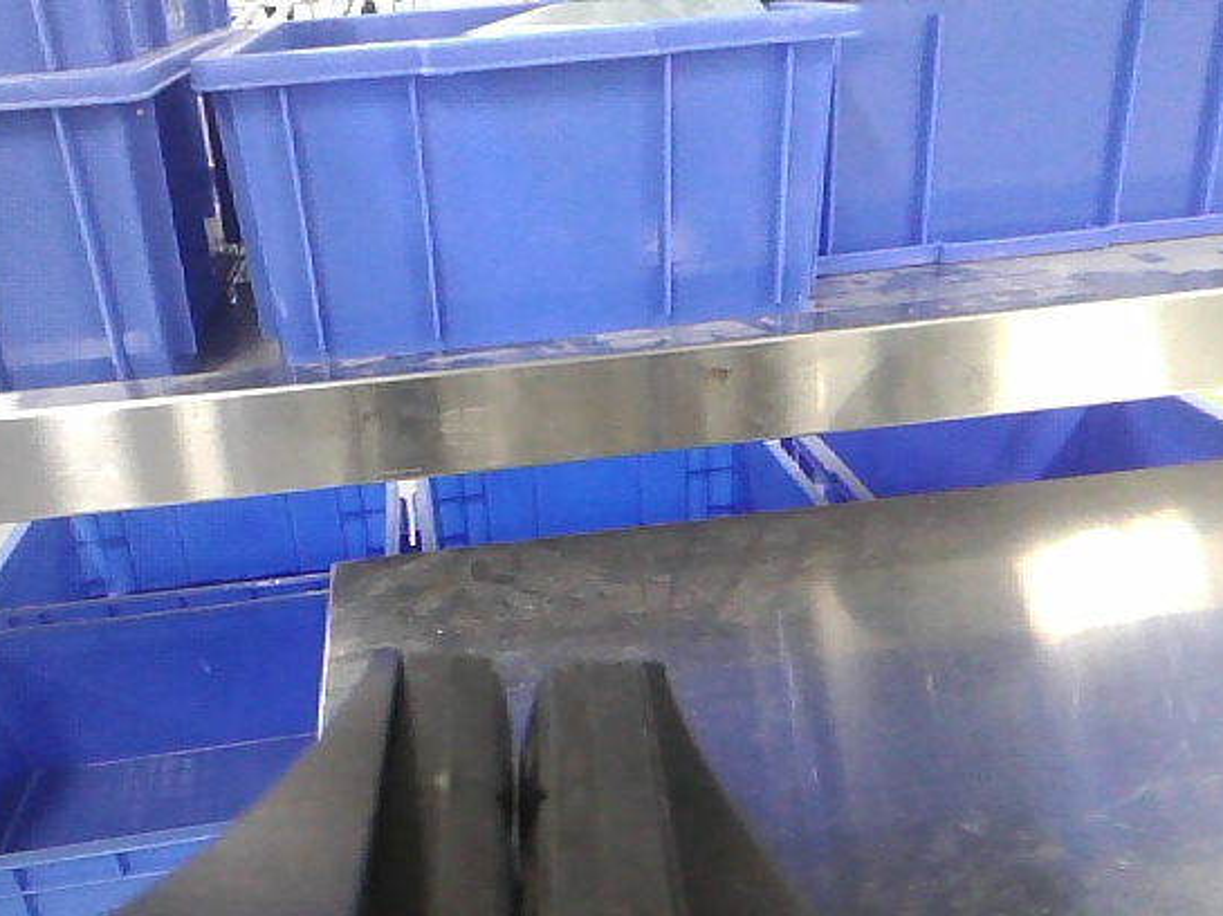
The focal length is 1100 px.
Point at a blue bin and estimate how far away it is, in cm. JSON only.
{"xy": [447, 189], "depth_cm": 59.9}
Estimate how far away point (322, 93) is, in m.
0.57
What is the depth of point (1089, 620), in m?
0.51
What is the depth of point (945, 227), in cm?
74.2
